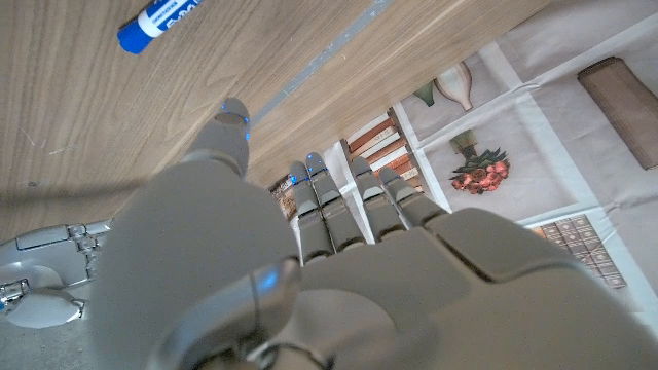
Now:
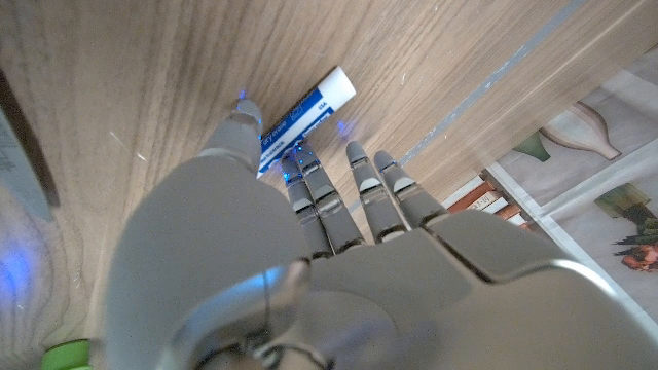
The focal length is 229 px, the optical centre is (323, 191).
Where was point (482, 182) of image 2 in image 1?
[388, 118]
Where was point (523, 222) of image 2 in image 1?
[406, 152]
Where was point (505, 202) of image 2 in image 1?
[398, 136]
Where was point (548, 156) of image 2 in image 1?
[433, 103]
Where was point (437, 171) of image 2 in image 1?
[345, 93]
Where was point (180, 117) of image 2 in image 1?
out of view
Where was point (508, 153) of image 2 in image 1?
[409, 96]
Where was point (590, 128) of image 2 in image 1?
[462, 84]
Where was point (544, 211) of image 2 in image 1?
[420, 145]
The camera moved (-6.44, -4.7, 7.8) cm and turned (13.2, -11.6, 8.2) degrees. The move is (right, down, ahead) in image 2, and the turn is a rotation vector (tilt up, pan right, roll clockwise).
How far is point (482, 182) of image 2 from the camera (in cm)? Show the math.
Match in image 1: (388, 118)
Lens distortion: small
Without the rotation = (388, 118) rotated by (-13.2, 11.6, -8.2) degrees = (429, 158)
Disparity in x = 429 - 482 = -53 px
Pixels from centre = 429 - 323 = 106 px
Depth = (focal length * move right - pixels from centre * move ahead) / disparity = (229 * (-6.44) - 106 * 7.8) / (-53) = (-1474.76 - 826.8) / (-53) = -2301.56 / (-53) = 43.4 cm
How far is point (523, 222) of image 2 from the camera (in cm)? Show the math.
Match in image 1: (406, 152)
Lens distortion: small
Without the rotation = (406, 152) rotated by (-13.2, 11.6, -8.2) degrees = (458, 188)
Disparity in x = 458 - 523 = -65 px
Pixels from centre = 458 - 323 = 135 px
Depth = (focal length * move right - pixels from centre * move ahead) / disparity = (229 * (-6.44) - 135 * 7.8) / (-65) = (-1474.76 - 1053) / (-65) = -2527.76 / (-65) = 38.9 cm
